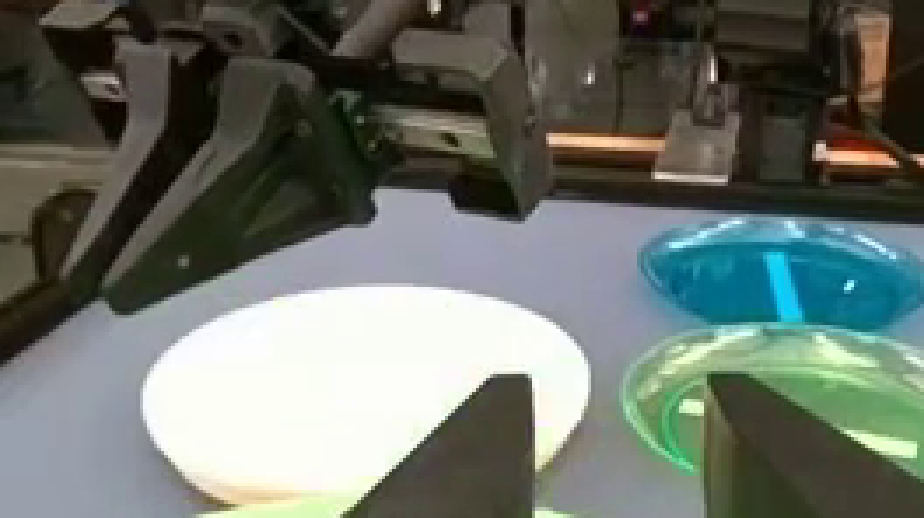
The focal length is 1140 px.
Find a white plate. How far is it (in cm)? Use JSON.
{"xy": [306, 386], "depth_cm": 49.9}
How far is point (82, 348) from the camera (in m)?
0.540
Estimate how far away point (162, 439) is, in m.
0.439
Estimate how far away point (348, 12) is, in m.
0.335
